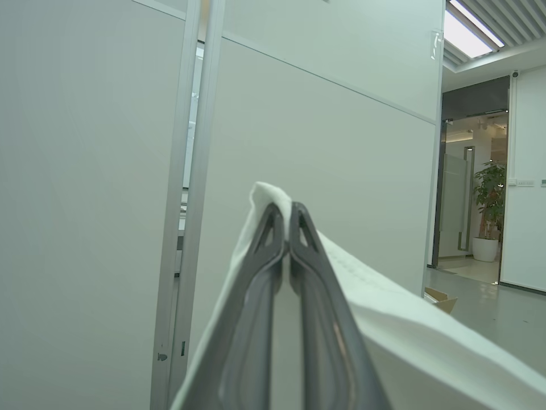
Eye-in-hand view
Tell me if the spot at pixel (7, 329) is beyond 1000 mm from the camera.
no
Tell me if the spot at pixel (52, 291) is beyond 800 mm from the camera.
no
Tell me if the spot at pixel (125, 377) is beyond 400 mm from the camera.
yes
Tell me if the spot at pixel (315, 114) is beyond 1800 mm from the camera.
no
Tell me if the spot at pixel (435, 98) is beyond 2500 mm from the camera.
no
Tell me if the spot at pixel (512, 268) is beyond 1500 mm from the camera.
yes
